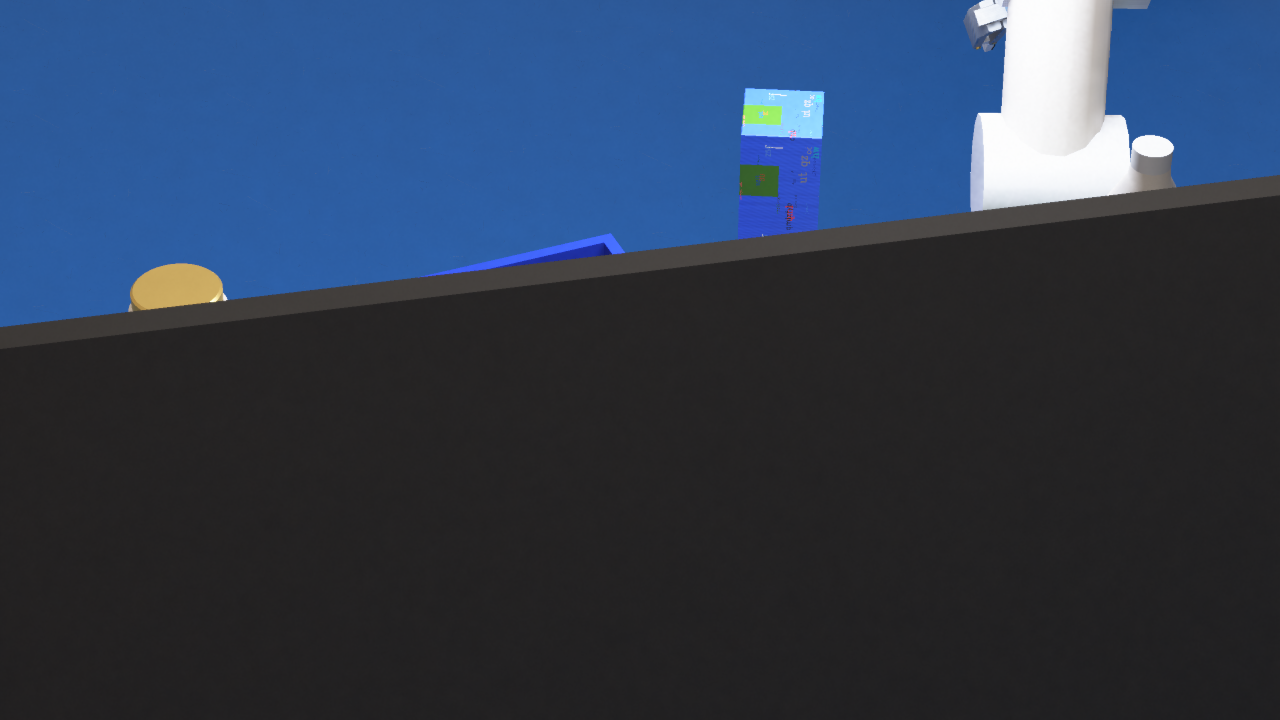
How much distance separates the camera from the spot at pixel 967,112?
about 4.22 metres

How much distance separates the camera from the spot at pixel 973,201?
about 2.41 metres

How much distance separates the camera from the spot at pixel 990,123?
about 2.35 metres

